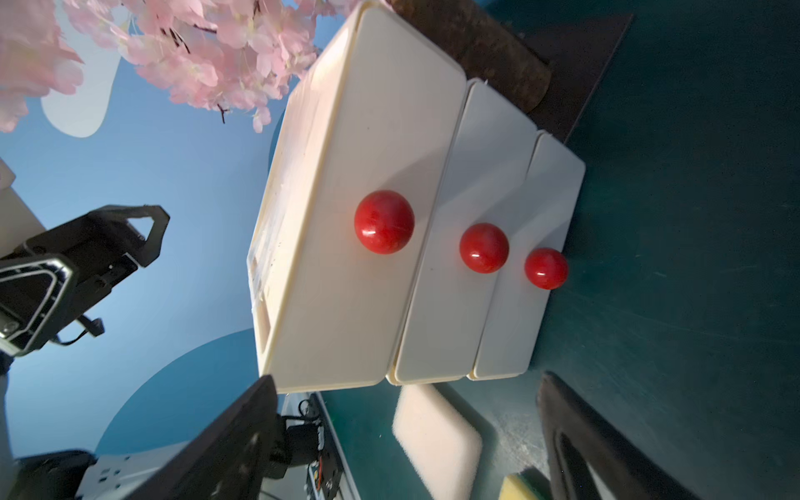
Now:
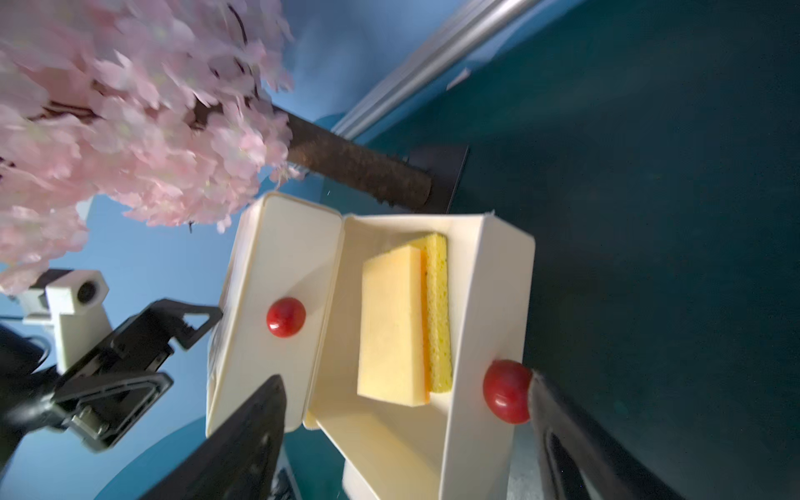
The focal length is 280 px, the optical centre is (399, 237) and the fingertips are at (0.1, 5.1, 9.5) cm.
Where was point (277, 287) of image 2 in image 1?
[373, 171]
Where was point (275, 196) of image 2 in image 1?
[375, 9]
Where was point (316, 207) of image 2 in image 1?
[429, 46]
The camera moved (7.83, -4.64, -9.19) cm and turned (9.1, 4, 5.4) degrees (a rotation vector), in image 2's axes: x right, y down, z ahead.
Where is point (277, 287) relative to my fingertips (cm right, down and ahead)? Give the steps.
In image 1: (373, 171)
Lens distortion: small
Corrected for the turn = (373, 171) rotated by (-9.1, -4, -5.4) degrees = (350, 220)
Shift in x = 350 - 277 = 73 px
Pixels from centre = 350 - 399 = -49 px
Depth = (focal length * move right - pixels from centre * move ahead) / shift = (280 * 7.83 - (-49) * (-9.19)) / 73 = (2192.4 - 450.31) / 73 = 1742.09 / 73 = 23.9 cm
Right of the camera ~ -10.4 cm
Down from the camera ~ 3.9 cm
Offset = (right, down, depth) - fingertips = (-10.4, 3.9, 23.9) - (0.1, 5.1, 9.5) = (-10.5, -1.2, 14.4) cm
Between the fingers? no
